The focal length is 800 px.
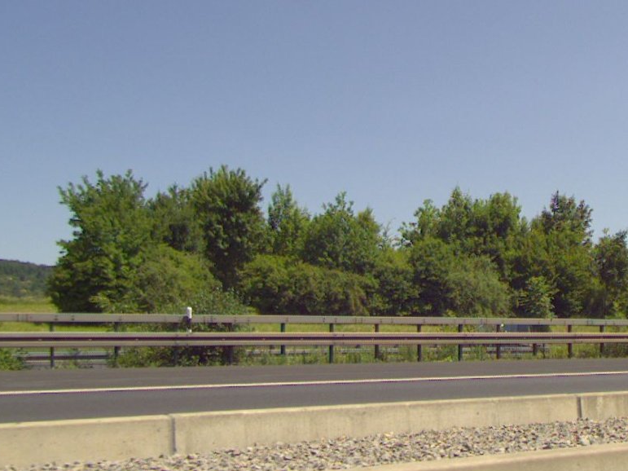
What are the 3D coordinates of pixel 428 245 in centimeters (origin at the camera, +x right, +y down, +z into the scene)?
(680, 56, 4669)

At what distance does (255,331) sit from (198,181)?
34.9 metres

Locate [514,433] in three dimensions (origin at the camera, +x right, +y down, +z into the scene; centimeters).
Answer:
(138, 131, 535)

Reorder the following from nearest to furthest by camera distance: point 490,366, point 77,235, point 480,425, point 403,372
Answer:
point 480,425 → point 403,372 → point 490,366 → point 77,235

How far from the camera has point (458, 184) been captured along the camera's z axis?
53.5 m

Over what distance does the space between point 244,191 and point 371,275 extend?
1189 cm

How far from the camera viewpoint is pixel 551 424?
5.83 m

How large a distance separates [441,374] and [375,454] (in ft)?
37.4

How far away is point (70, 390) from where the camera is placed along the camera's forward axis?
12.6 m

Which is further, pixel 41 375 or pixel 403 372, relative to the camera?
pixel 403 372

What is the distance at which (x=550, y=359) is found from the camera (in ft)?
65.3

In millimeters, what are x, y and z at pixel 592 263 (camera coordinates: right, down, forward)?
(18876, 1786, 52712)

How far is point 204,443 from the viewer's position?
5.27 m

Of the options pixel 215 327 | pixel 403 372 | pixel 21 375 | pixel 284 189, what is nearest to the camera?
pixel 21 375

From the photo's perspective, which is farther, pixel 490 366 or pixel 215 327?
pixel 215 327

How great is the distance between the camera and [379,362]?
18.3 metres

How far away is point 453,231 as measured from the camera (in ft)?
175

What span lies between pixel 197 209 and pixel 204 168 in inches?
130

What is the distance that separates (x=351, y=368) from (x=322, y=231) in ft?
100

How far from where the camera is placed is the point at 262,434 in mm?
5494

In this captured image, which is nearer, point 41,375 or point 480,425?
point 480,425

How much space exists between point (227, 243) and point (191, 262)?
8.40 metres

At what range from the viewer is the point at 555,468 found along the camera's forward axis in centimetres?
345
